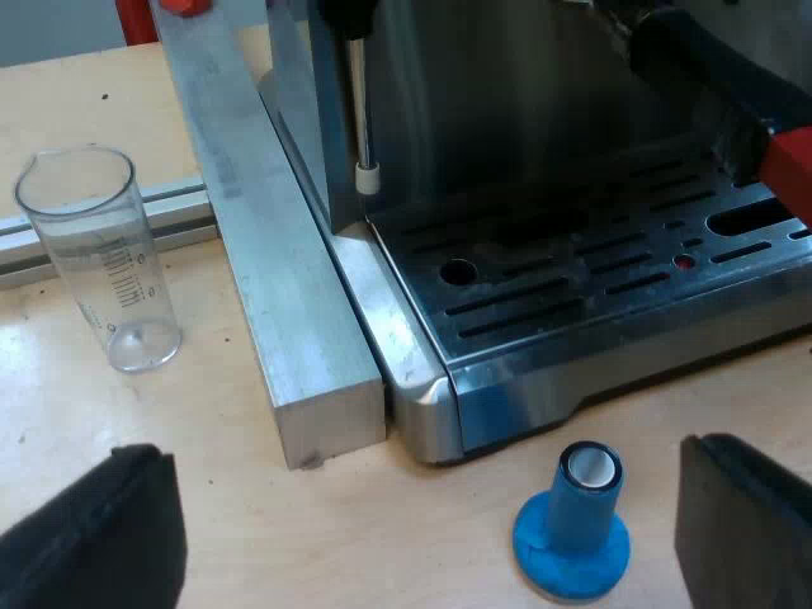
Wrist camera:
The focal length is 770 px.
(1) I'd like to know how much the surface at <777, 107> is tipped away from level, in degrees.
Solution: 9
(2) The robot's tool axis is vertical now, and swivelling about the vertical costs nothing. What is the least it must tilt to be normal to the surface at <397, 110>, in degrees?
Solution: 89
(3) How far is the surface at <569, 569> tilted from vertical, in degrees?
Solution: 51
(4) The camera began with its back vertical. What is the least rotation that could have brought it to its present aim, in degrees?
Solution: 46
